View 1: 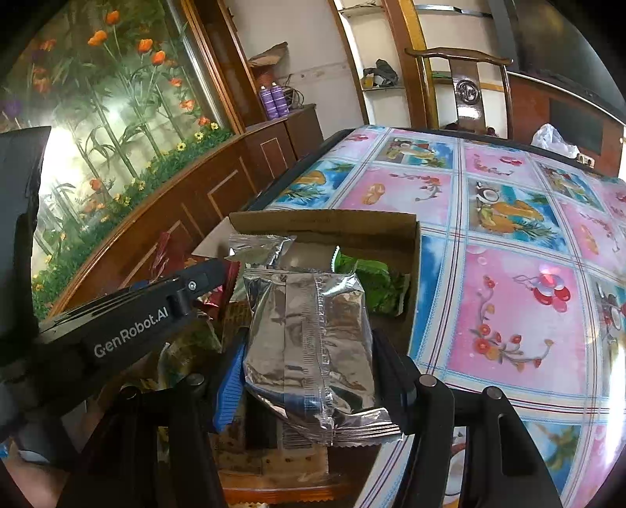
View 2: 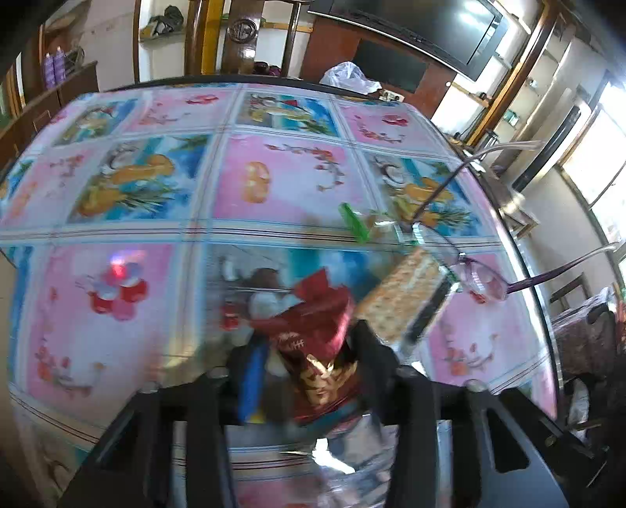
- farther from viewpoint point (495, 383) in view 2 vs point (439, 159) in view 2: point (439, 159) in view 2
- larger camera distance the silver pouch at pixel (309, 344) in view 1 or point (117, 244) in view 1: point (117, 244) in view 1
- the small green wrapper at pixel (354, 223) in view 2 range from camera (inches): 6.8
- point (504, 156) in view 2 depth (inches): 65.0
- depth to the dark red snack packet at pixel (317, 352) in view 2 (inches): 3.8
